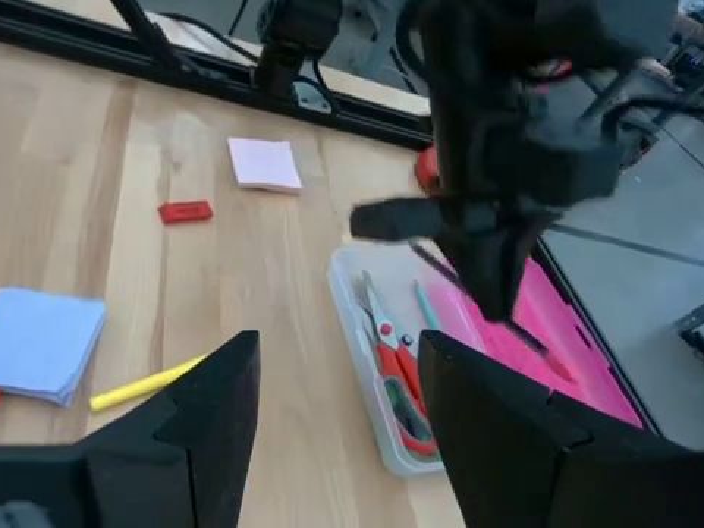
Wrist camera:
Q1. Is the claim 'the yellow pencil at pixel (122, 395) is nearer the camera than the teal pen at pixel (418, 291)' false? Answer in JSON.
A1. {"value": "no"}

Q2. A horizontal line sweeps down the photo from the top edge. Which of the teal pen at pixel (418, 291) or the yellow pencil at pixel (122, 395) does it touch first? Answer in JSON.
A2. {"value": "the teal pen"}

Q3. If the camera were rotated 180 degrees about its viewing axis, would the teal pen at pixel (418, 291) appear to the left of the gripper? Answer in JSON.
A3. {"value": "yes"}

